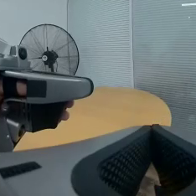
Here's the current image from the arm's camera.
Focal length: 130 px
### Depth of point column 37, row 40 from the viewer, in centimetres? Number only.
143.5

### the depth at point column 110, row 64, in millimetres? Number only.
1403

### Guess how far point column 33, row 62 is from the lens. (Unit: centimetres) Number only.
148.4

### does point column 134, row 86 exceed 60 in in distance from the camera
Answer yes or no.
No.

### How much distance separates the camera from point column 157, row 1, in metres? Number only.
0.801

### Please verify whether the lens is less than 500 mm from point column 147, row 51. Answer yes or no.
No.

